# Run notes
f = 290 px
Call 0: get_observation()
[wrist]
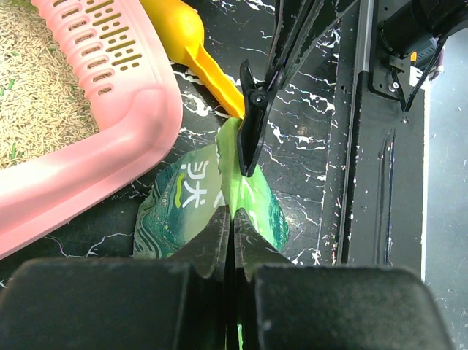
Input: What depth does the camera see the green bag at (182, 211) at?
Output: Approx. 17.9 centimetres
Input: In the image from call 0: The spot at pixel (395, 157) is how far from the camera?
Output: Approx. 41.3 centimetres
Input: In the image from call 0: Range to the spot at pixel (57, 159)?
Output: Approx. 18.5 centimetres
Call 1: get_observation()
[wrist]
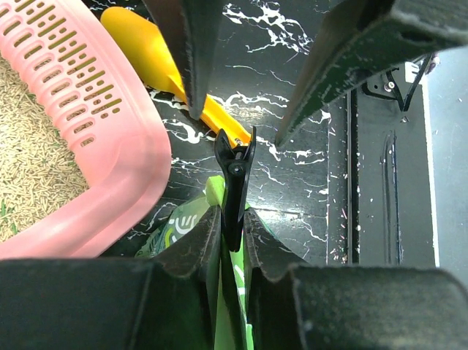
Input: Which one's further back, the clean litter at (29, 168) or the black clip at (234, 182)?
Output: The clean litter
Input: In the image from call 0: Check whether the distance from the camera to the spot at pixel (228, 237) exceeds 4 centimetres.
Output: Yes
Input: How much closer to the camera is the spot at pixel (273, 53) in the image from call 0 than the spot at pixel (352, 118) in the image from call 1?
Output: 26.5 centimetres
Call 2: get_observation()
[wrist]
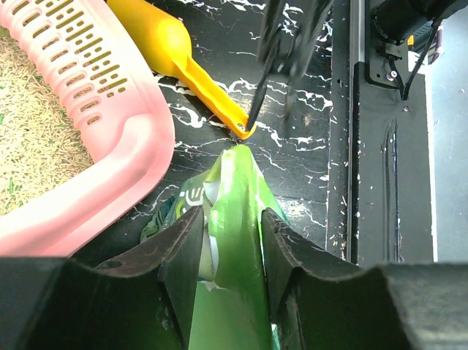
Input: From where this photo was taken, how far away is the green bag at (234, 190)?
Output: Approx. 13.5 centimetres
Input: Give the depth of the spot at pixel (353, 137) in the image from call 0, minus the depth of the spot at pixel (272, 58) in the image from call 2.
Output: 27.2 centimetres
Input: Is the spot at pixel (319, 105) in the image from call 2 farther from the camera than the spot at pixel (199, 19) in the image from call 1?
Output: Yes
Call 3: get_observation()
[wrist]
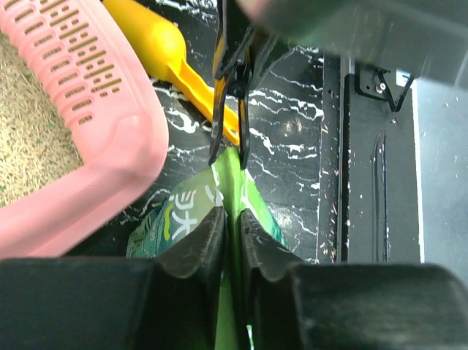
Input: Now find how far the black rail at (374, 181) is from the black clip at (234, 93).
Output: Approx. 31.4 centimetres
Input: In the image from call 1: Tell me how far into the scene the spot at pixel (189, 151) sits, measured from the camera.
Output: Approx. 32.6 centimetres
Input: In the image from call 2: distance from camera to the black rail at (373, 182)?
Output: Approx. 38.4 centimetres
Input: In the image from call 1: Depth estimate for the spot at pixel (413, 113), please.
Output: Approx. 42.1 centimetres
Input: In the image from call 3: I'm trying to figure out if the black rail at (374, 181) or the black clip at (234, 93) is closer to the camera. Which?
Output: The black clip
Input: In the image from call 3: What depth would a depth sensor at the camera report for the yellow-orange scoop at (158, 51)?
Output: Approx. 30.2 centimetres
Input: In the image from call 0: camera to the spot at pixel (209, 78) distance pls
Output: Approx. 32.9 centimetres
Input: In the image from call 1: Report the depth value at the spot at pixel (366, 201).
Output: Approx. 37.4 centimetres
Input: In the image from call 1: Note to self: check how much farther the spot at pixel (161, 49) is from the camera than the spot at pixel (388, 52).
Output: Approx. 21.3 centimetres
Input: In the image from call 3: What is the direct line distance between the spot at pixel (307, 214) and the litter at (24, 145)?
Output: Approx. 31.2 centimetres
